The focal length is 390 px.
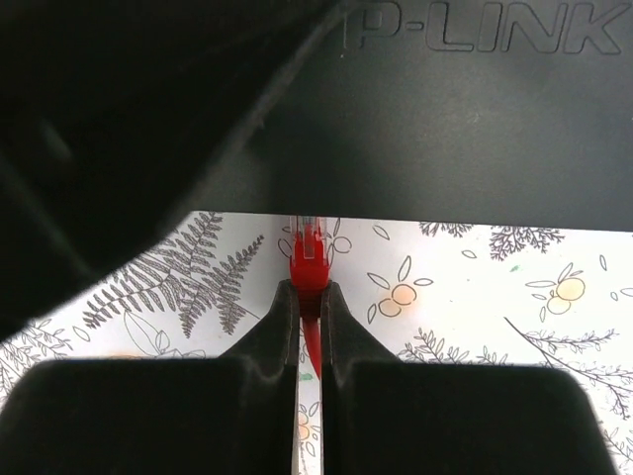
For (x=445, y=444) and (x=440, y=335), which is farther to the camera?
(x=440, y=335)

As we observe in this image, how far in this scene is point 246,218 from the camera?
143mm

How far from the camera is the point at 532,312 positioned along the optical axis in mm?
148

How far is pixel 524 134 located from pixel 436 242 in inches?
2.03

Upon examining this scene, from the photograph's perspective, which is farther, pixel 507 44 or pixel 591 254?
pixel 591 254

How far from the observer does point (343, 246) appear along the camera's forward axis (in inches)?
5.67

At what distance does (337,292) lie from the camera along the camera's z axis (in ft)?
0.422

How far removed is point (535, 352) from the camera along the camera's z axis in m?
0.155

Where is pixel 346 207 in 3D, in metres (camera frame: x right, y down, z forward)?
(0.008, -0.010, 0.110)

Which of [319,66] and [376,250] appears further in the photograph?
[376,250]

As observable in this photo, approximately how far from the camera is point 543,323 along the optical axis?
0.150m

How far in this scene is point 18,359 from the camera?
0.184m

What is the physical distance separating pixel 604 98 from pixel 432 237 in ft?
0.209

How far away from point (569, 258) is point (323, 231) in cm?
8.8

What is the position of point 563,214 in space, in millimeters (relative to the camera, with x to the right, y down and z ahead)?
(68, -8, 106)

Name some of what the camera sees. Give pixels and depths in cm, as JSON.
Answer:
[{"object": "red plug", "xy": [309, 259], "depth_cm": 12.9}, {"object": "box", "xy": [445, 129], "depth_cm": 9.9}]

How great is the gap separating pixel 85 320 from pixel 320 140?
0.138 meters

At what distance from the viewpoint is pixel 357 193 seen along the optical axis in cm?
10.8
